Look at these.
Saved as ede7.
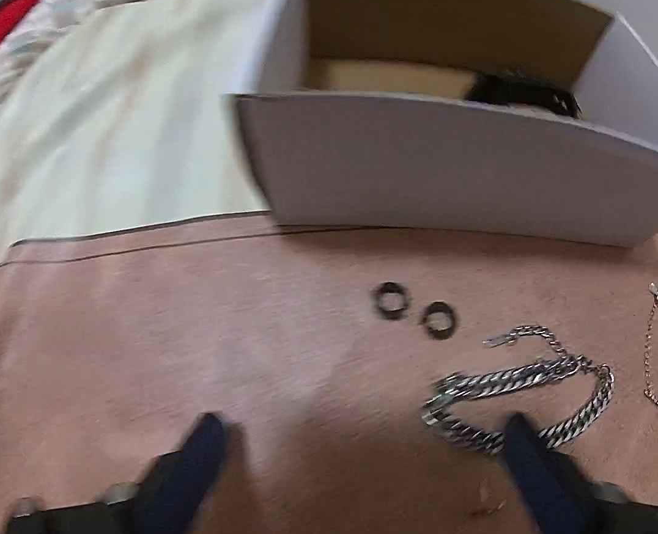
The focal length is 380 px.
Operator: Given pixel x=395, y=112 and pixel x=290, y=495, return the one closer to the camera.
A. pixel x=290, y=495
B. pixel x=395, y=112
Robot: B.
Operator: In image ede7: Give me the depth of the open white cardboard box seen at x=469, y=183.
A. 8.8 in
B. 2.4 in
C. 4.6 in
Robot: C.
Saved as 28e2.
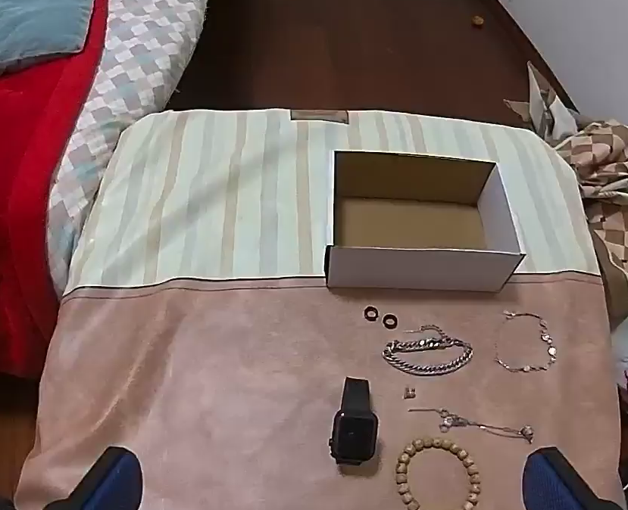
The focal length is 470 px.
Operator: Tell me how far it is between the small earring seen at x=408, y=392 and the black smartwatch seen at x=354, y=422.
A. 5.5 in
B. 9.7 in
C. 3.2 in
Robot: C.
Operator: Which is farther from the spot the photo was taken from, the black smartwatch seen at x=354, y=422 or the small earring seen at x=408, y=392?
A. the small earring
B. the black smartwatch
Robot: A.
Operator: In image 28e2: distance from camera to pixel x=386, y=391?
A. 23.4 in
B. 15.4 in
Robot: B.
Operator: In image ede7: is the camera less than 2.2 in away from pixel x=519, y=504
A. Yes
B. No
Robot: B.
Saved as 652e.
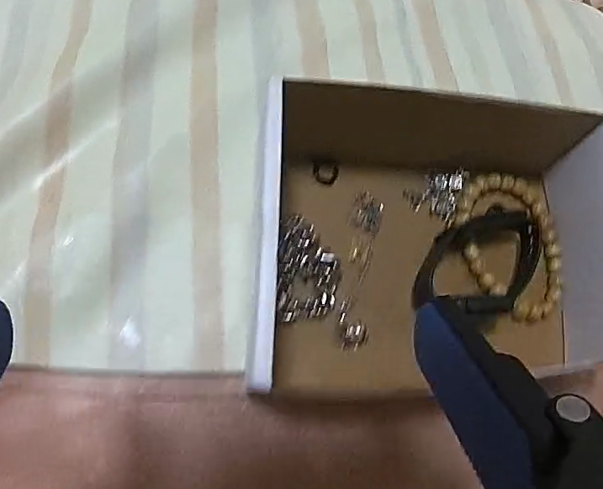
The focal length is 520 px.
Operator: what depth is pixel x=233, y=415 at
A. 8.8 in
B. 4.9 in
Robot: A.
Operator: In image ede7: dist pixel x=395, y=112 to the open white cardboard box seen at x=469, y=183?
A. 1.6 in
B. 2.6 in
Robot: A.
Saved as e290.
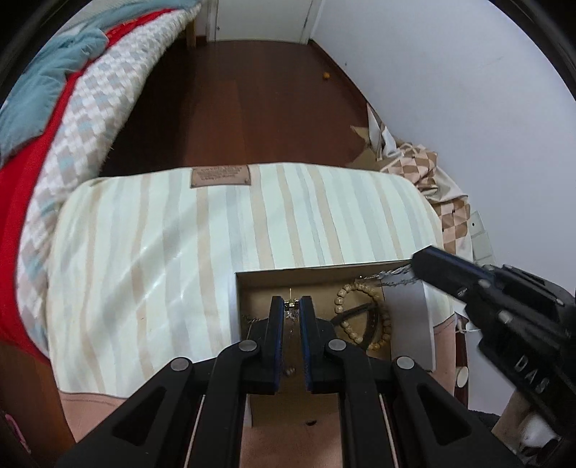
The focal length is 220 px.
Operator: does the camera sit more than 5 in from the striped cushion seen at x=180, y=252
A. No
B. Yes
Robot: B.
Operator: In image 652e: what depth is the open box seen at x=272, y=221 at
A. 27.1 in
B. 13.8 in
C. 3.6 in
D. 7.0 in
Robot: D.
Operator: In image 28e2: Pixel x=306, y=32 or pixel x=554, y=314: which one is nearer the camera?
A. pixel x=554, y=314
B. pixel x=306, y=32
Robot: A.
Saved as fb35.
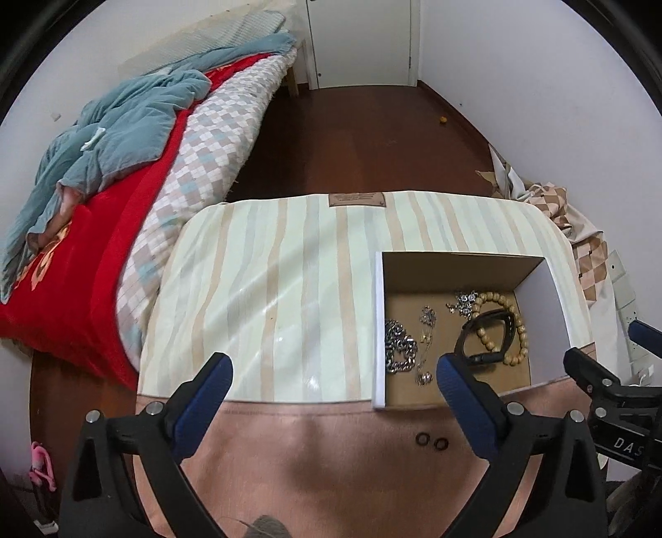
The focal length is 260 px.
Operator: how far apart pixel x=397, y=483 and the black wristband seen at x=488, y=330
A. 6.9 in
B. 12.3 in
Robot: A.
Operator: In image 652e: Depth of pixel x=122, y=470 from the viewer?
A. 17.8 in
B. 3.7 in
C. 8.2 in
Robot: C.
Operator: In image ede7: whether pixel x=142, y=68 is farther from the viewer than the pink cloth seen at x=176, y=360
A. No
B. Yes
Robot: B.
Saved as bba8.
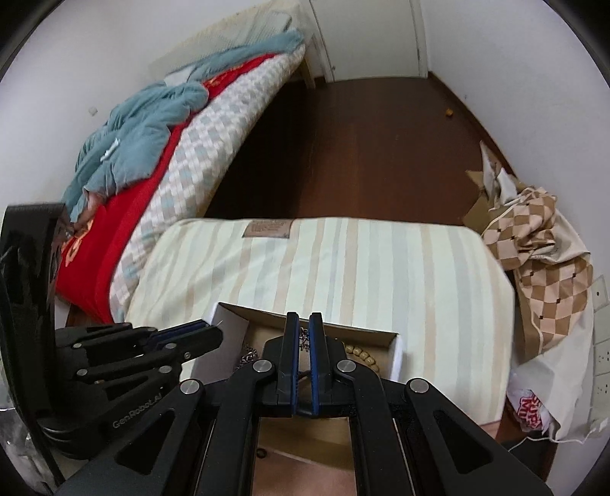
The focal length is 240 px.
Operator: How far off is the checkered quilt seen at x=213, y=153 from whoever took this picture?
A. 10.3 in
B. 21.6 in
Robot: B.
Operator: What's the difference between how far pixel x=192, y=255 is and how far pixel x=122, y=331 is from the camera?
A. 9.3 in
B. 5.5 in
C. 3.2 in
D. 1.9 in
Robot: A.
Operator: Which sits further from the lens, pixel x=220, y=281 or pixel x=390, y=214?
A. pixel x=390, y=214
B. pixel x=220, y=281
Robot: A.
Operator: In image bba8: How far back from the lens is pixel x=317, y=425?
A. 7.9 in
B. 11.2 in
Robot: A.
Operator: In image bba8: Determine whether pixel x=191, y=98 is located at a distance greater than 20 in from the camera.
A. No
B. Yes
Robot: B.
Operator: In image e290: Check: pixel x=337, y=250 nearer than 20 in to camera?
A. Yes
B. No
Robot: A.
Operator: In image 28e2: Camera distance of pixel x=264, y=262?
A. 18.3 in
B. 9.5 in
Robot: A.
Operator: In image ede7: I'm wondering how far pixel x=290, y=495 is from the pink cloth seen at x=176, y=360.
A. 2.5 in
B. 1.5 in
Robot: A.
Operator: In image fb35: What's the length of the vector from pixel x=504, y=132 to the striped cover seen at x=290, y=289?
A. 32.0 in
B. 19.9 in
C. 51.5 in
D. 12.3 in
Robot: C.
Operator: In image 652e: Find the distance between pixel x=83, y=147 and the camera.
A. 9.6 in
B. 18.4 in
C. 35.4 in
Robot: A.
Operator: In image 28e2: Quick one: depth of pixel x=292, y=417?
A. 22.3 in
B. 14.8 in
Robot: B.
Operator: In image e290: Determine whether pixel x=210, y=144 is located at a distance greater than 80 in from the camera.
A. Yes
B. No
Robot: B.
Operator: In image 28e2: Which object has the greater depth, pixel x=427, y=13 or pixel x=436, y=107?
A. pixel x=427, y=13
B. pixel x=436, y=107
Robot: A.
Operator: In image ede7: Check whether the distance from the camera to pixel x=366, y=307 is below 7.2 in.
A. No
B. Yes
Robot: B.
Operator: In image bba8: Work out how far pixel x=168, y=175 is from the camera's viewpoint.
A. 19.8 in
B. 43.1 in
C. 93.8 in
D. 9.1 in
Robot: A.
